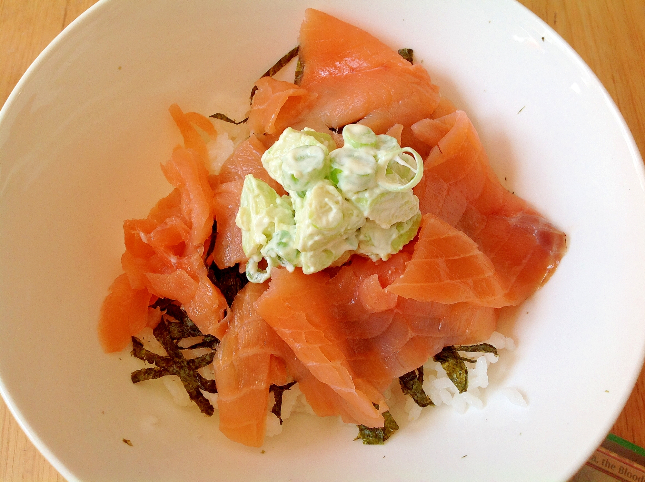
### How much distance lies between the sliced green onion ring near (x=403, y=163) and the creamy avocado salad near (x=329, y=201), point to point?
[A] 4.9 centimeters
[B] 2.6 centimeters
B

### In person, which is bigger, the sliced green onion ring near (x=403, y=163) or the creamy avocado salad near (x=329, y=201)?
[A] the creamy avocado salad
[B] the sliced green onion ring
A

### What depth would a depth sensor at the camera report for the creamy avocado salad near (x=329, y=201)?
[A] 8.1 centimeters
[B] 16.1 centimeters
B

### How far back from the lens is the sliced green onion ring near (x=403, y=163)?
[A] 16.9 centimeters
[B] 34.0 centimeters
A

